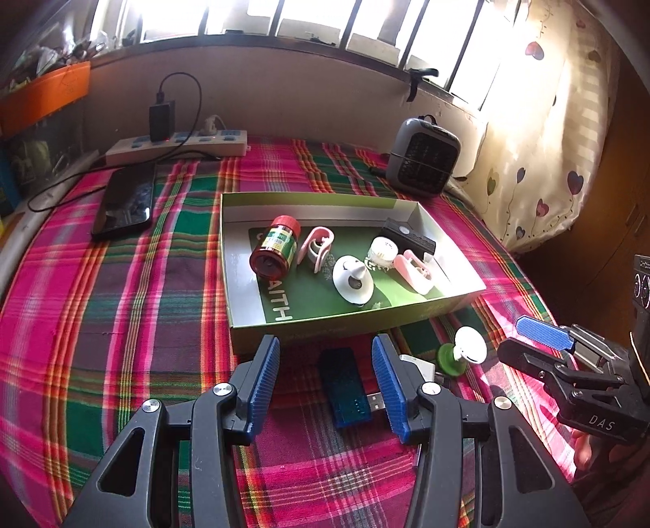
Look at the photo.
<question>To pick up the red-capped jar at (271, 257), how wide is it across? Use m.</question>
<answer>about 0.028 m</answer>
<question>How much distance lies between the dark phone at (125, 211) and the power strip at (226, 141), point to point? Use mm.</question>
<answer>about 202 mm</answer>
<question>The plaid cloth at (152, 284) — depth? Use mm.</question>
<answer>about 170 mm</answer>
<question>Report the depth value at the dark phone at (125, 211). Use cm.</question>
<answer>about 20.0 cm</answer>
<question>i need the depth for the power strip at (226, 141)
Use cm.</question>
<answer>about 33.1 cm</answer>
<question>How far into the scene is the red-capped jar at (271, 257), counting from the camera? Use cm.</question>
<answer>about 18.3 cm</answer>
